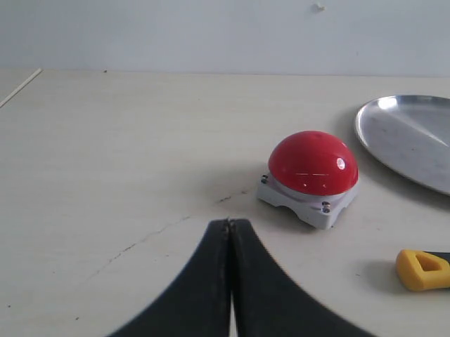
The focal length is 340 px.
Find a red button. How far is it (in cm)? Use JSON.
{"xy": [313, 163], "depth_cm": 31.6}
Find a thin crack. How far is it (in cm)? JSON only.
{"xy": [142, 240], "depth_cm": 34.3}
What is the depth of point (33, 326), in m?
0.272
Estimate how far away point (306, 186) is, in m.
0.315
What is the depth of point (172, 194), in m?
0.398
